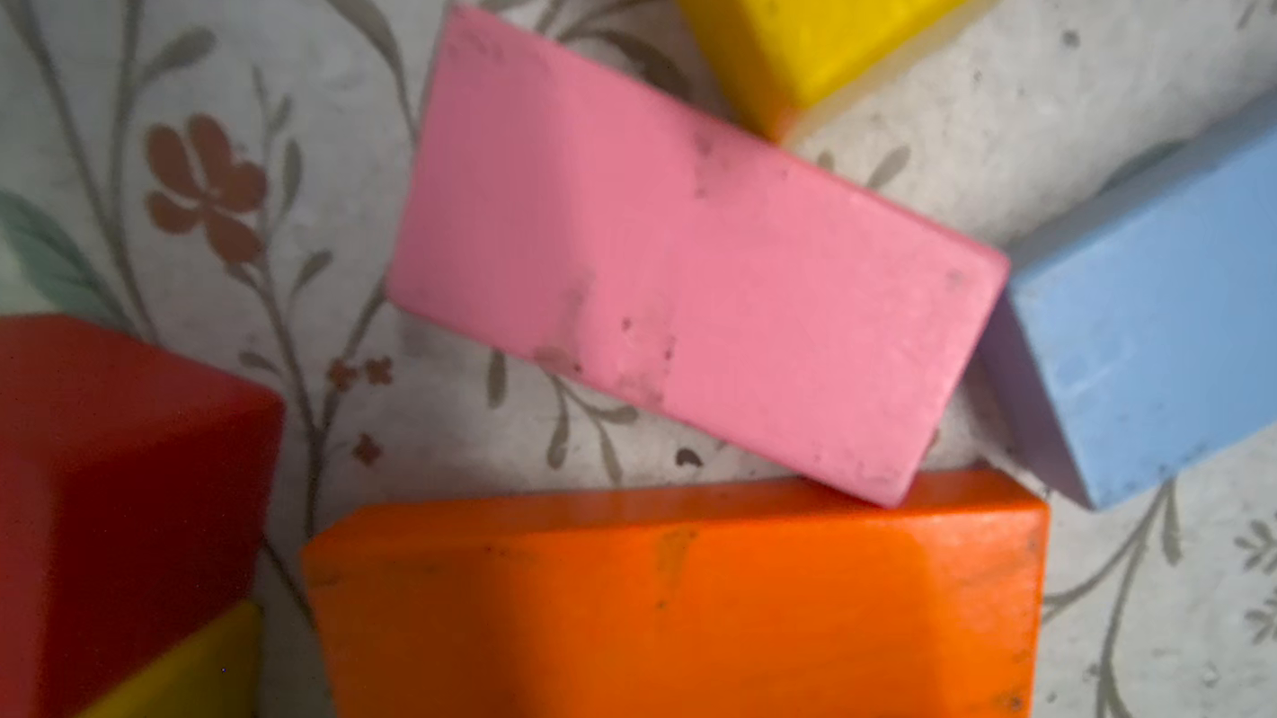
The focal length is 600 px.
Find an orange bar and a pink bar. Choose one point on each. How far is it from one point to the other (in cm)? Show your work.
Orange bar: pixel (735, 612), depth: about 7.3 cm
Pink bar: pixel (616, 237), depth: about 6.3 cm
Offset across the image: about 4.1 cm
Depth offset = 7.3 - 6.3 = 1.0 cm
Straight-line distance = sqrt(offset across the image^2 + depth offset^2) = sqrt(4.1^2 + 1.0^2) = 4.2 cm
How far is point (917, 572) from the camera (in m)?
0.073
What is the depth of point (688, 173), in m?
0.062
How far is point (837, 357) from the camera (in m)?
0.066
